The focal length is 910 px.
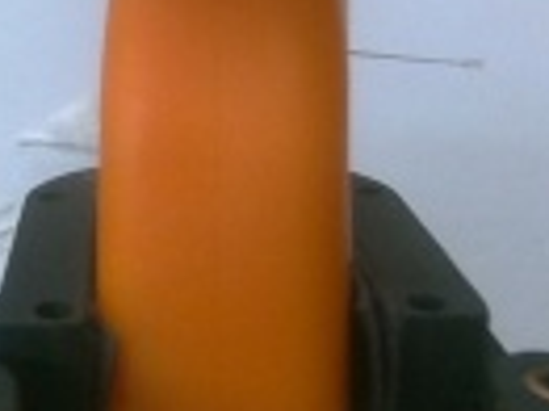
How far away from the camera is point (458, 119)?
28.5cm

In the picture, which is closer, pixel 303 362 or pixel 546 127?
pixel 303 362

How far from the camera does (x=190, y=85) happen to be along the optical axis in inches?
3.17

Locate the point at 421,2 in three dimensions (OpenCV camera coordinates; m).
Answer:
(0.049, -0.070, 0.322)

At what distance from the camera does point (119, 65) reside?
0.083 metres

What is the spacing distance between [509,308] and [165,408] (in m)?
0.175

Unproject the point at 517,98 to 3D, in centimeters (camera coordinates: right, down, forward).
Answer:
(7.1, -3.2, 28.5)

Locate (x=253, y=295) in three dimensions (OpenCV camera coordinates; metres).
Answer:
(-0.002, 0.008, 0.080)

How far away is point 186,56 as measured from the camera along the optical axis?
0.265ft

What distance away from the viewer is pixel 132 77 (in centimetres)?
8.2

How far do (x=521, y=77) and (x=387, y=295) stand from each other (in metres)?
0.224

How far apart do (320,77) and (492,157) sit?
0.653 ft

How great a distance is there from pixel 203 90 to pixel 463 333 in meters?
0.030

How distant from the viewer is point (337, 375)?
0.084 meters

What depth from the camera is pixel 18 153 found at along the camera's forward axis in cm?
31.5

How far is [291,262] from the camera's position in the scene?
81 millimetres

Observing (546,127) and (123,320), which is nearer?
(123,320)

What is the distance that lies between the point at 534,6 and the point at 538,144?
6.0cm

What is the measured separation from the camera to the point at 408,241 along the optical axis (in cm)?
9.3
